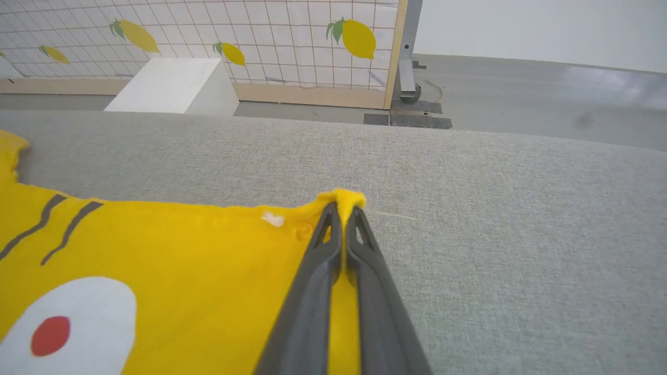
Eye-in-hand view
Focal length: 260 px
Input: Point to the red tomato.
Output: I can't see the red tomato here.
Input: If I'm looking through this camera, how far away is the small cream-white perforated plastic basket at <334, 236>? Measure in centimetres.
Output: The camera can't see the small cream-white perforated plastic basket from here.
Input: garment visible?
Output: yes
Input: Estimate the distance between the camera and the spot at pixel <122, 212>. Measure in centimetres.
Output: 17.3 centimeters
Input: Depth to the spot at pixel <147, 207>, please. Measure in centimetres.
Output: 17.5 centimeters
